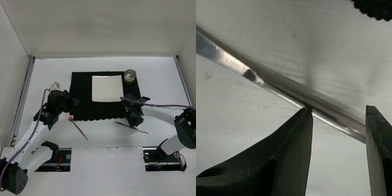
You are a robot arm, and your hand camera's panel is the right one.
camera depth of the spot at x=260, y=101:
162 mm
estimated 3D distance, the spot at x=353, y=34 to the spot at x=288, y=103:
55 mm
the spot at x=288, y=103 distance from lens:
162 mm
